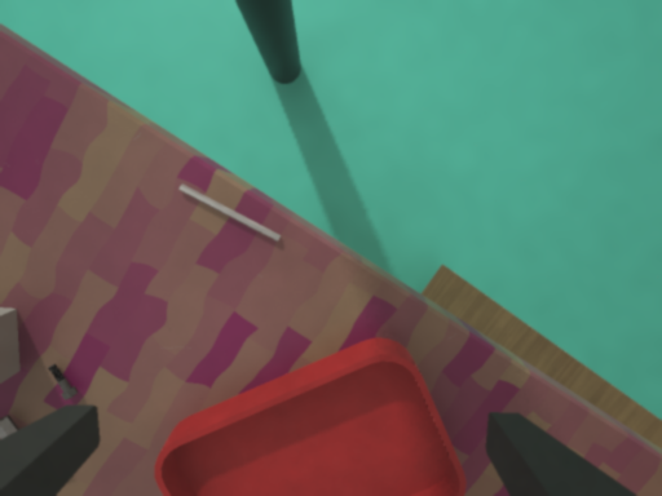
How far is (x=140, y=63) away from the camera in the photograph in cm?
104.6

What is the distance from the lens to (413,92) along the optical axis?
3.555 feet

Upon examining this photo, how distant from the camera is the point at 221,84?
3.485 ft

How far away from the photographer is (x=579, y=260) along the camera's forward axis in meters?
1.190

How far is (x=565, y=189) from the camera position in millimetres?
1148

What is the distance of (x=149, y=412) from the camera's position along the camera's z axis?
21.9 centimetres

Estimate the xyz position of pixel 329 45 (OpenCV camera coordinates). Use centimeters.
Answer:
(-0.5, -54.3, 105.4)

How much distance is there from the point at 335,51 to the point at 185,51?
15.70 inches

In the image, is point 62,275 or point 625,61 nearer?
point 62,275

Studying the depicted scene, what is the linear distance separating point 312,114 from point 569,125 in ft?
2.393

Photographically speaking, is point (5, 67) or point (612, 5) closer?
point (5, 67)

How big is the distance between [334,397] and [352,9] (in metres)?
1.090

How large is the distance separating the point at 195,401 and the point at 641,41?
1425 millimetres

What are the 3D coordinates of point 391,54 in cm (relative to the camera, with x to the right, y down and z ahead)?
(16.3, -52.3, 106.4)

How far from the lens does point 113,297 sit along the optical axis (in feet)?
0.677

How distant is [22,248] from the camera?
0.656 ft
